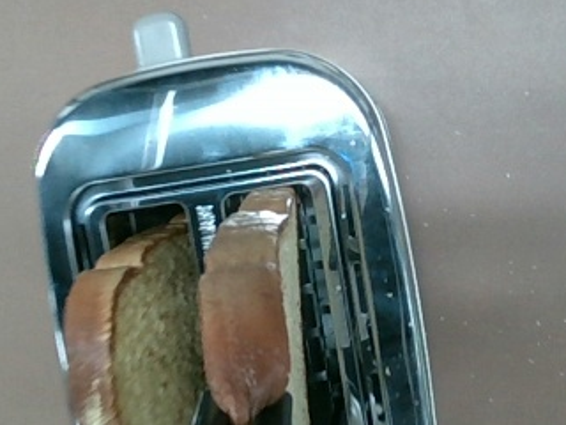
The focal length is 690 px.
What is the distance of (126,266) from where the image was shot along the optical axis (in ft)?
0.878

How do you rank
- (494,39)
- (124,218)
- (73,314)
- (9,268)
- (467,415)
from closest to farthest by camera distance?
(73,314), (124,218), (494,39), (467,415), (9,268)

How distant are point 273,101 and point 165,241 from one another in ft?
0.252

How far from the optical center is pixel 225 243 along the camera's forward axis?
6.69 inches

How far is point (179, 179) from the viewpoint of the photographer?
0.907ft

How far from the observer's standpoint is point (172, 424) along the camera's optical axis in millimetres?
286

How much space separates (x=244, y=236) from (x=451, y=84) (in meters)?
0.298

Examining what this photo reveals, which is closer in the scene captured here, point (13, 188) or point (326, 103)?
point (326, 103)

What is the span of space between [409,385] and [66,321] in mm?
135

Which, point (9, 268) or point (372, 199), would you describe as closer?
point (372, 199)

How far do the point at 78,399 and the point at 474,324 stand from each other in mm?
287

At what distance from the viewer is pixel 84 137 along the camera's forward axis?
280 mm

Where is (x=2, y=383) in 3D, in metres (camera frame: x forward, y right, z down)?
(0.508, -0.205, 0.124)

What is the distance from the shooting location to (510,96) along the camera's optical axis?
16.94 inches

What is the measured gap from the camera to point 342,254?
274mm

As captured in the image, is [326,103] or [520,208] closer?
[326,103]

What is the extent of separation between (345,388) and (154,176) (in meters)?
0.116

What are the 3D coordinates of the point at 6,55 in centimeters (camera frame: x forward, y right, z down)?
(47.5, -19.4, -11.0)

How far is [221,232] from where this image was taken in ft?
0.576

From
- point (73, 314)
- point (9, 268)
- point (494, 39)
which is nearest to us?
point (73, 314)

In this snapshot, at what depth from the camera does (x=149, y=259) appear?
0.922 feet

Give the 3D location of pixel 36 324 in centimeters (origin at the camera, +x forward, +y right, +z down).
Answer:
(49.8, -17.7, 8.0)

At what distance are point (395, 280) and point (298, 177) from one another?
0.182 ft
